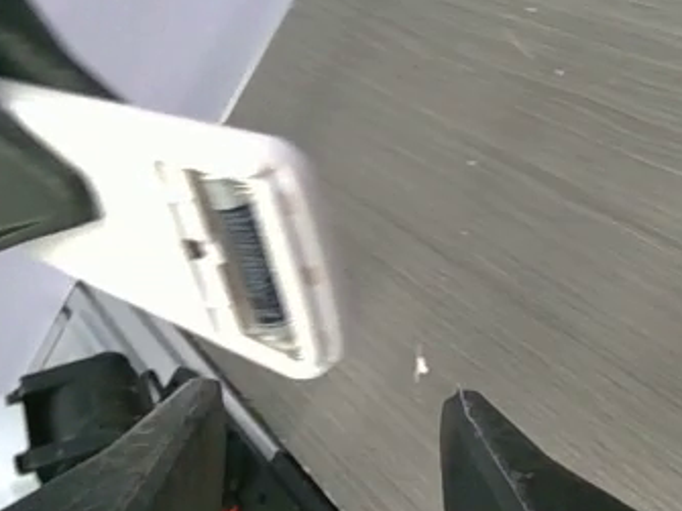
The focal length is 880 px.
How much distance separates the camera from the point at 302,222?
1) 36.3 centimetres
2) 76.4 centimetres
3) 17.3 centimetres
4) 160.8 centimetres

3

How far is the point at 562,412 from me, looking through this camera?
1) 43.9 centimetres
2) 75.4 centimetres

1

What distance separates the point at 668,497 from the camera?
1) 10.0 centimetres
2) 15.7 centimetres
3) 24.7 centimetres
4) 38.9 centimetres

4

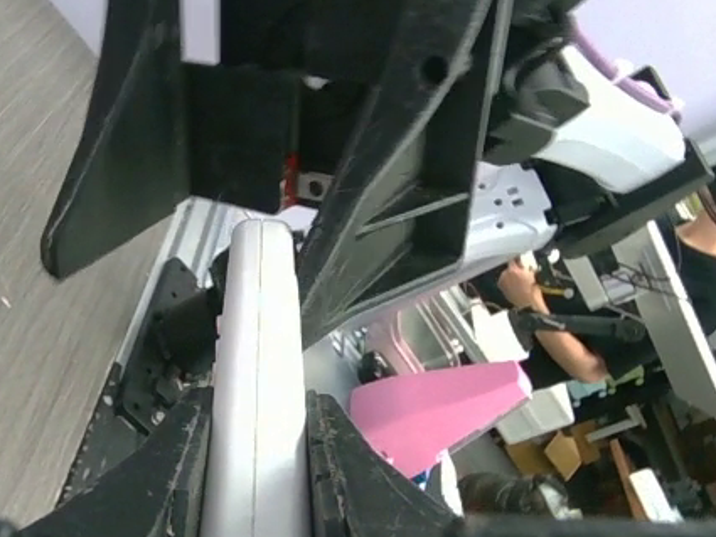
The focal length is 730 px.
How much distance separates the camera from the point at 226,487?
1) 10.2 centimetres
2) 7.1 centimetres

1

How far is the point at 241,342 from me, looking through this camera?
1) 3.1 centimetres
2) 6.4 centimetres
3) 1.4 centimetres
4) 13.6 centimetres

4

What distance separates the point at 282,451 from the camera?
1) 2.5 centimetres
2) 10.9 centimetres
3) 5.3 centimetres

2

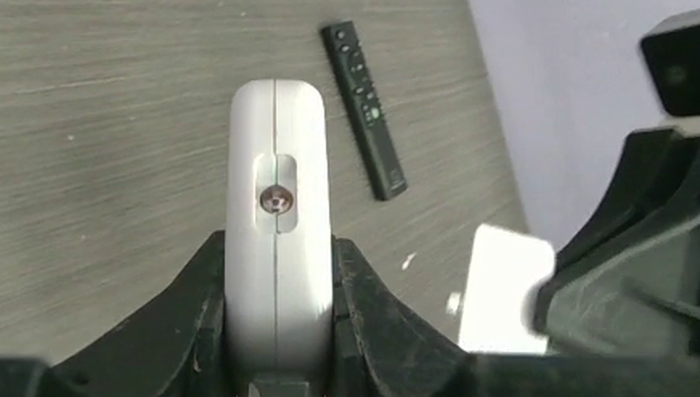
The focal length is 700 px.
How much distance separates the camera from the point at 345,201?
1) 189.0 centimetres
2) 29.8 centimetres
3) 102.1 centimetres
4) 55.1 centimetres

4

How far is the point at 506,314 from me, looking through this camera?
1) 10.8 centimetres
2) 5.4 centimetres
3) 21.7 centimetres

3

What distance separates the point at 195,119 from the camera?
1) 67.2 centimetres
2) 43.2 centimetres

2

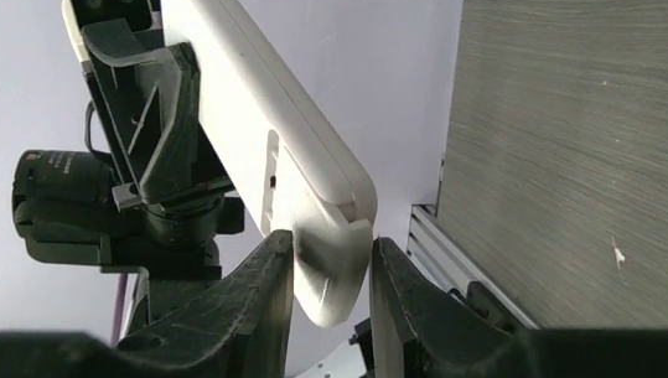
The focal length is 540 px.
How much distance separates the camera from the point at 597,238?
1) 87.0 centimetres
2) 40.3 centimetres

2

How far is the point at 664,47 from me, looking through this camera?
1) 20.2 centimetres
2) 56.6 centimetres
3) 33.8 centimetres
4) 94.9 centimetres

3

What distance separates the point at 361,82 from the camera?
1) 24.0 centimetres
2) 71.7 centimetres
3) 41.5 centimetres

2

